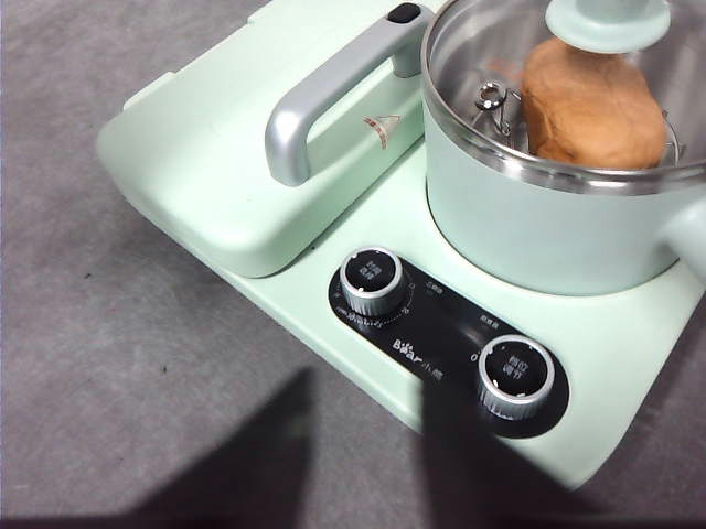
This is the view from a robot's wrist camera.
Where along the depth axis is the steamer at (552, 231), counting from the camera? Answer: 220 millimeters.
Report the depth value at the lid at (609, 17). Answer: 202 millimeters.
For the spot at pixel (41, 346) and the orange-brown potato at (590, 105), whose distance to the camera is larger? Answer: The spot at pixel (41, 346).
